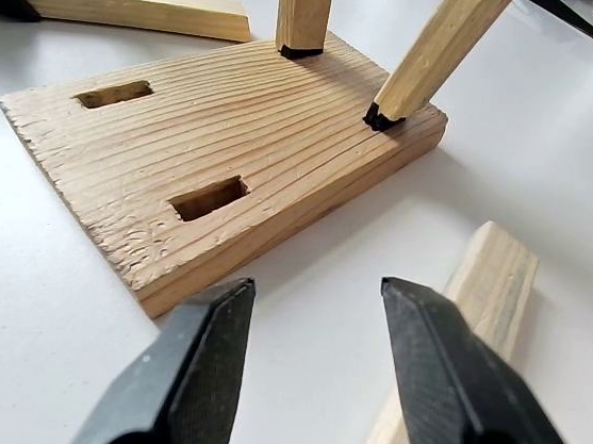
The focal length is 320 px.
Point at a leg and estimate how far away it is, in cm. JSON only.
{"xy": [462, 17], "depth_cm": 15.4}
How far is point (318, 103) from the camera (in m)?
0.21
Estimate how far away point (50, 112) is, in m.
0.16
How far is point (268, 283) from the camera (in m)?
0.16
